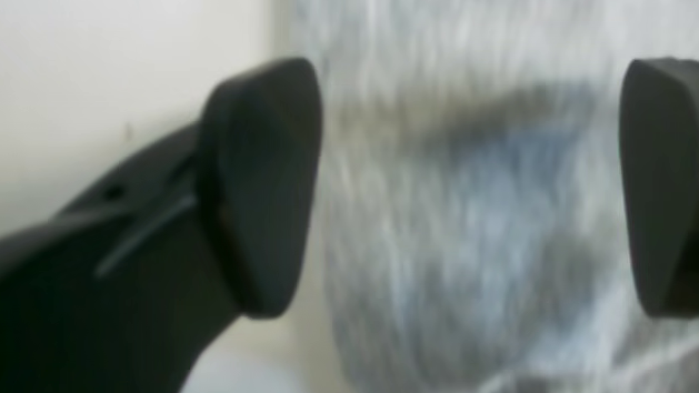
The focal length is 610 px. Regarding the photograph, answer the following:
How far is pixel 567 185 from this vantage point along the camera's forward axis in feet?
0.480

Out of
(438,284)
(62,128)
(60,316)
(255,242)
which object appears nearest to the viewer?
(60,316)

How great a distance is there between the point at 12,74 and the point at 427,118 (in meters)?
0.122

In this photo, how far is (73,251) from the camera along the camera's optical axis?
7.2 cm

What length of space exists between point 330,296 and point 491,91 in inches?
2.80

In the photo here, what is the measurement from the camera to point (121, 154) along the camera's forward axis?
188 mm

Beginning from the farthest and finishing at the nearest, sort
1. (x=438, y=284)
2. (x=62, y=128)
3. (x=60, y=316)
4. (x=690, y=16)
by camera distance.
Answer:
(x=62, y=128) > (x=438, y=284) > (x=690, y=16) > (x=60, y=316)

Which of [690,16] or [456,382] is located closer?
[690,16]

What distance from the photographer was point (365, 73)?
156 mm

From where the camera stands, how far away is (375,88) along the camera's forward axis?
157 mm

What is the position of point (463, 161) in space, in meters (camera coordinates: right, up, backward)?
(0.030, 0.009, -0.153)

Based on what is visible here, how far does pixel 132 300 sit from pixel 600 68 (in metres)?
0.113

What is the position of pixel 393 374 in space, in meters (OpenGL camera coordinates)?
(0.013, -0.047, -0.166)

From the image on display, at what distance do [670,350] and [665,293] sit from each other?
75mm

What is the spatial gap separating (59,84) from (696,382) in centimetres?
19.1

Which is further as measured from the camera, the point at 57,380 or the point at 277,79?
the point at 277,79

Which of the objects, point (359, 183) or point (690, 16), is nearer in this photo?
point (690, 16)

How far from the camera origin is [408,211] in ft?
0.526

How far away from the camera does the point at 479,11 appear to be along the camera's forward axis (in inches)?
5.66

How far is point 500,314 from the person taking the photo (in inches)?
6.02

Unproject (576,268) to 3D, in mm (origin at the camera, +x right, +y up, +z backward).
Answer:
(57, -18, -146)

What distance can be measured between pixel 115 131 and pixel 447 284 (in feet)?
0.338

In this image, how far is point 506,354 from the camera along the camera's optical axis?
6.01 inches
